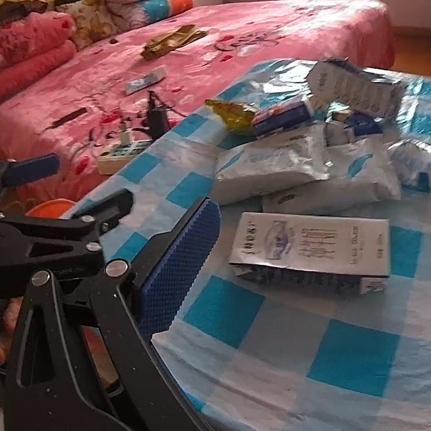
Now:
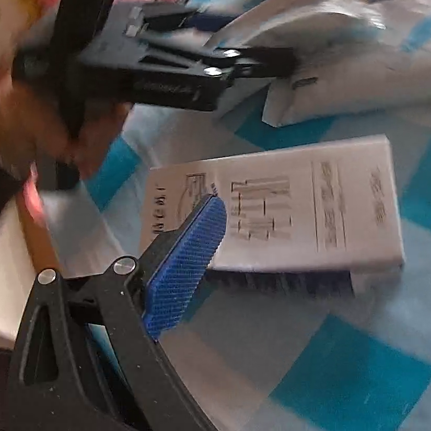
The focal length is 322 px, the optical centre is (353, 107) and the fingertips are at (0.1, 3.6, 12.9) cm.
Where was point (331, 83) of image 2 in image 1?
[303, 199]
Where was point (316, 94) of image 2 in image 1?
[294, 205]
